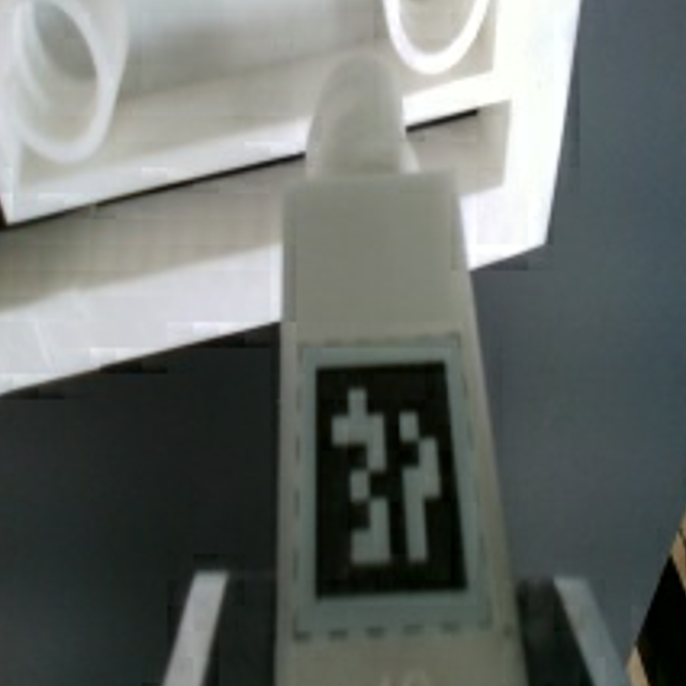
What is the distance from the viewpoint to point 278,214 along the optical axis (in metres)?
0.181

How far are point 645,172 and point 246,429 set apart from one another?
0.196 m

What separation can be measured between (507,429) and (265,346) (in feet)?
0.447

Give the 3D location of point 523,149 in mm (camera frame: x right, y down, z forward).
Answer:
(63, -38, 176)

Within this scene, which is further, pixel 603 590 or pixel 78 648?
pixel 603 590

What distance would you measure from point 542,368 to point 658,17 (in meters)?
0.106

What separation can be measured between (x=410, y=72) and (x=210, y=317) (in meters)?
0.087

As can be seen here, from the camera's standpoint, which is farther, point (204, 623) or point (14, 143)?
point (14, 143)

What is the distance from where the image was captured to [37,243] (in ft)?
0.617

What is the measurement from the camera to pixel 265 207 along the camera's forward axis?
0.182 metres

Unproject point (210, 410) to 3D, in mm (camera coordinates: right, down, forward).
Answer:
(-63, 18, 246)

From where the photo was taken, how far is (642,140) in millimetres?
216

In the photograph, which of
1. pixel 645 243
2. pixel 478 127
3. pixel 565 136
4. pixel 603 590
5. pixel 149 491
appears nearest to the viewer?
pixel 478 127

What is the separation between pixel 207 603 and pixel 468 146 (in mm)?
142

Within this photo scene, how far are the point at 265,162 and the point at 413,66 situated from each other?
61 mm

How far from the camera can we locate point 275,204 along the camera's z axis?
0.182 metres

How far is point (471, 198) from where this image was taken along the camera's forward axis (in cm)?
18.1

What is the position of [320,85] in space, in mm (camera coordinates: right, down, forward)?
(-8, -51, 180)

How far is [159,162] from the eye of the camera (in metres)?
0.166

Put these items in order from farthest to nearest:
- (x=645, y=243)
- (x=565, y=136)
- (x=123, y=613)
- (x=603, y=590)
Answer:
(x=603, y=590), (x=123, y=613), (x=645, y=243), (x=565, y=136)

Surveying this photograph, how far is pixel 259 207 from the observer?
0.181 metres

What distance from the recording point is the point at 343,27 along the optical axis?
0.180 metres

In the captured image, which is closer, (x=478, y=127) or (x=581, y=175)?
(x=478, y=127)
